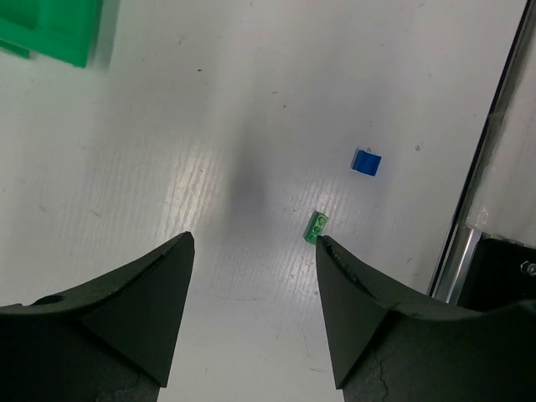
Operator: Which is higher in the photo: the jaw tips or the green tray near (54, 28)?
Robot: the green tray near (54, 28)
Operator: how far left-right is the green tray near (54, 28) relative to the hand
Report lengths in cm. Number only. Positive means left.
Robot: 12.3
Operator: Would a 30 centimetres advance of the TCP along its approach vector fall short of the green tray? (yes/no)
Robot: no
